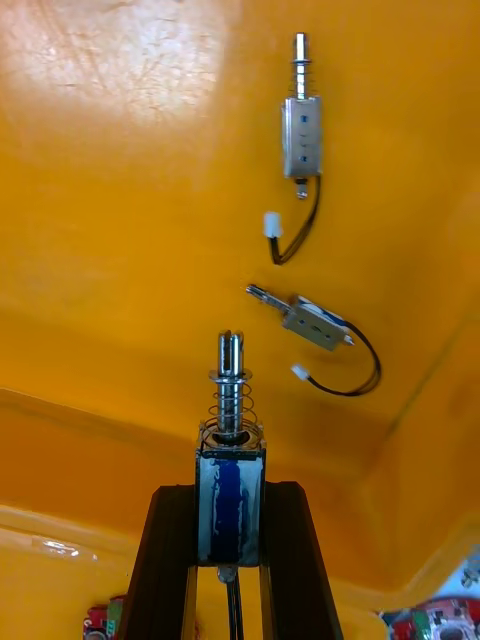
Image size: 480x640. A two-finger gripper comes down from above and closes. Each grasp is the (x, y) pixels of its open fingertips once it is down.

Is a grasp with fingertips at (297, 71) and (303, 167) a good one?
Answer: No

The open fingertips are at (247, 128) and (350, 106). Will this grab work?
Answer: Yes

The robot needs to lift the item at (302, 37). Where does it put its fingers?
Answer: [[256, 123], [344, 118]]

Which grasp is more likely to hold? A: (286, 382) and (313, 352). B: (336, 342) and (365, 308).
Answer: A

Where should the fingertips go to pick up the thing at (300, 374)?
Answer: [[299, 392], [327, 355]]

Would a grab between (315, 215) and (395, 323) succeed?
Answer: No

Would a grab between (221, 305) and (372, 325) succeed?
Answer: Yes

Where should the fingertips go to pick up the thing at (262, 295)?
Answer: [[283, 341], [324, 282]]

